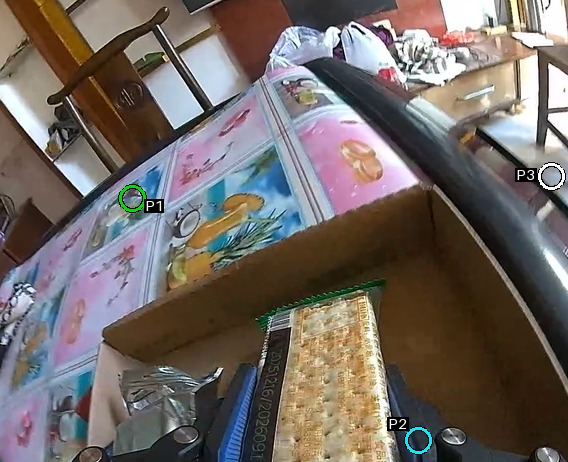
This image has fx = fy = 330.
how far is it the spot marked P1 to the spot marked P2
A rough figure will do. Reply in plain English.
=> Going straight from the spot marked P1 to the spot marked P2 covers 416 mm.
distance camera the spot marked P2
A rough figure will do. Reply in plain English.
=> The distance between the lens and the spot marked P2 is 66 mm.
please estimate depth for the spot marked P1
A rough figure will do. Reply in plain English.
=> The camera is separated from the spot marked P1 by 399 mm.
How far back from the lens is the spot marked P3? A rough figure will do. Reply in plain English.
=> In camera coordinates, the spot marked P3 has a depth of 1004 mm.
